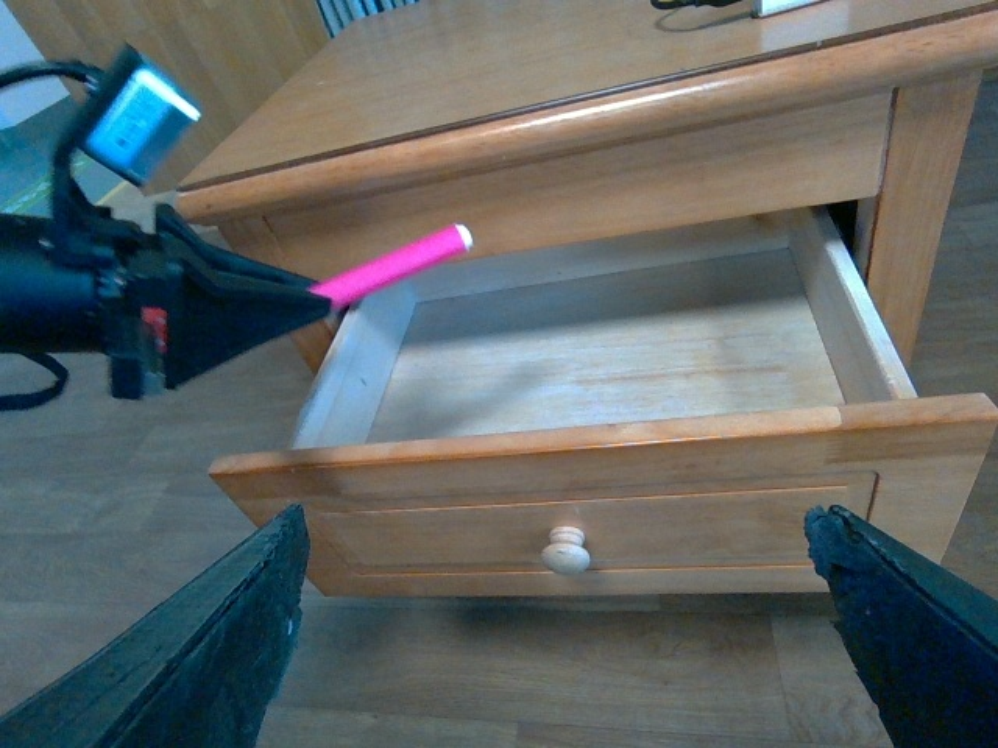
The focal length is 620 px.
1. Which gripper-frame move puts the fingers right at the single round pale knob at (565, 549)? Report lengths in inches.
1.0 inches to the right, 6.6 inches down, 6.3 inches forward
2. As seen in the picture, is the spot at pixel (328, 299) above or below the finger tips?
above
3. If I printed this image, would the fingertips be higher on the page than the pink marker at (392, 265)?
no
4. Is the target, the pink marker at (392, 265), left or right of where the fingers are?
left
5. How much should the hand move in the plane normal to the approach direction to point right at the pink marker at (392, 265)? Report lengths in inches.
2.5 inches to the left, 1.4 inches down
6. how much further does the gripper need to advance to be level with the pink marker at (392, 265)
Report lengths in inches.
8.8 inches
